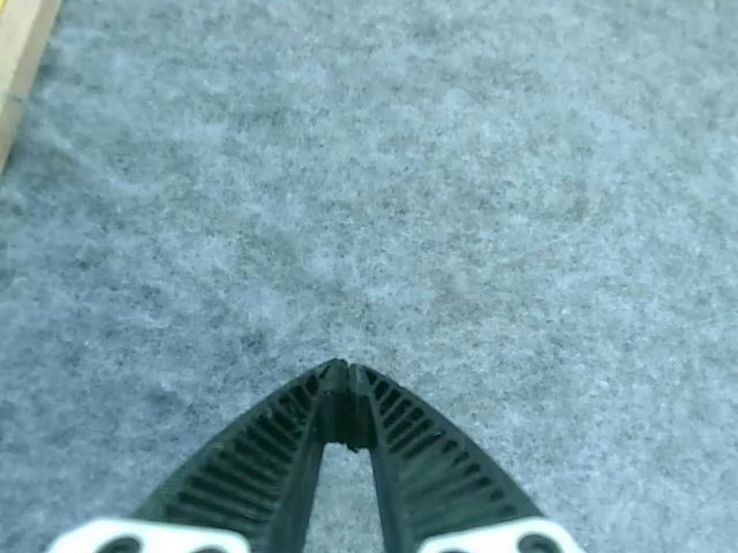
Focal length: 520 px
How far into the scene is the tray seen at (17, 58), counting from the camera? Answer in millimeters. A rough figure will do. 146 millimeters
In this photo, does the surface at (323, 384) lie less than 250 millimeters from the point the shot was taken from? (Y/N) Y
How far is the surface at (55, 195) from where the picture was taken? Answer in millimeters. A rough figure will do. 145 millimeters
What distance is the surface at (631, 19) from the camera at? Answer in millimeters. A rough figure will do. 184 millimeters
